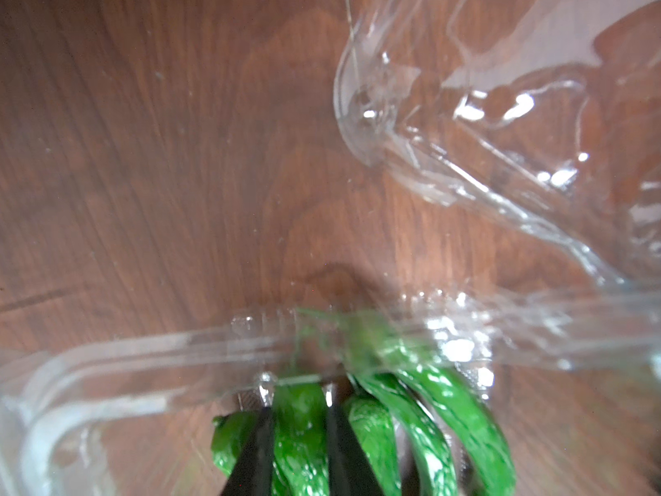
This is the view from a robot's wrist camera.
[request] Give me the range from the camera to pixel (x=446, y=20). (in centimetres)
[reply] 8.2 centimetres
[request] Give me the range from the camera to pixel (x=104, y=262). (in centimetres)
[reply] 9.2 centimetres
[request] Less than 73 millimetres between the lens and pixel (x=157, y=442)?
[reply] no
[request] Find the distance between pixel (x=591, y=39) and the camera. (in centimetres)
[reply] 8.5 centimetres
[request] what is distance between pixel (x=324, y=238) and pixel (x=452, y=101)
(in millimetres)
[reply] 54 millimetres
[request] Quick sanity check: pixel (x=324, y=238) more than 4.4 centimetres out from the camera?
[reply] yes
